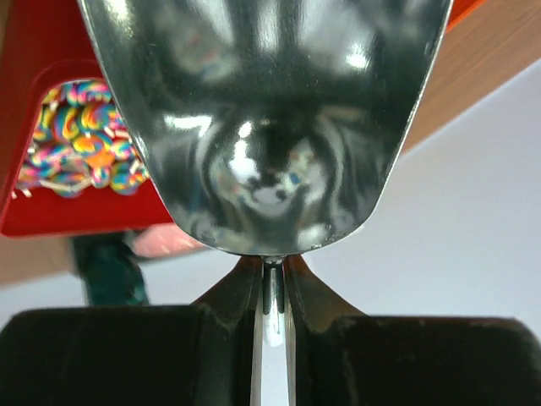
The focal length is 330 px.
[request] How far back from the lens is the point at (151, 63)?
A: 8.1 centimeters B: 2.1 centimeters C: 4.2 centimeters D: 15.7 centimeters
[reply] A
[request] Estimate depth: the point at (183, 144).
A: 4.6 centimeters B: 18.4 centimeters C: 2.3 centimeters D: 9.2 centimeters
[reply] D
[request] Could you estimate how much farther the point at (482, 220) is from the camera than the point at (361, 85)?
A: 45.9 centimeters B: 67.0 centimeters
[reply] A
